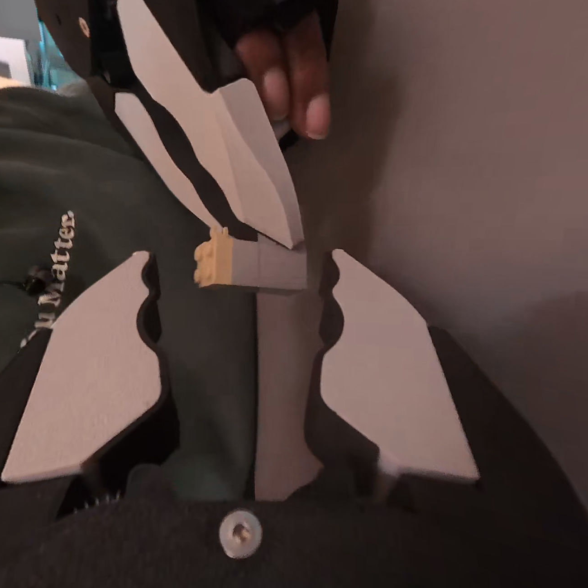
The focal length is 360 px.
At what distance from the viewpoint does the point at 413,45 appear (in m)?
0.162

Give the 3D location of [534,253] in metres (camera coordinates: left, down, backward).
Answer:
(-0.067, -0.012, -0.116)

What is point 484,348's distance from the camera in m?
0.128

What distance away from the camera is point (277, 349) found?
0.253 m

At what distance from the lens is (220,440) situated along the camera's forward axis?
0.262 metres

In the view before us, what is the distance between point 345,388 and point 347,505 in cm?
2.5

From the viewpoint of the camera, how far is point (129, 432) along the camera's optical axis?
0.064m

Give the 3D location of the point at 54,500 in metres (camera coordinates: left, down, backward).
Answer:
(0.038, 0.032, -0.053)

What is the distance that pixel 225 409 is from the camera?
0.266 metres

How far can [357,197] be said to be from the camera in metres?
0.187

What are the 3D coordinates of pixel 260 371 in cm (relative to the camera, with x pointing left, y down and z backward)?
(2.8, 5.9, -27.5)

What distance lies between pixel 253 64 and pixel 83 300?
0.085 meters

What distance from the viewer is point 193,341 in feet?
0.879

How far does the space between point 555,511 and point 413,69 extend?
16.2 cm

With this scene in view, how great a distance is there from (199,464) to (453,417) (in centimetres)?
22.2

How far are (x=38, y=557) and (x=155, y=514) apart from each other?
1.5cm

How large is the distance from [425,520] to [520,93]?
0.125m

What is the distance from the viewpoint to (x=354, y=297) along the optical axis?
0.345 ft
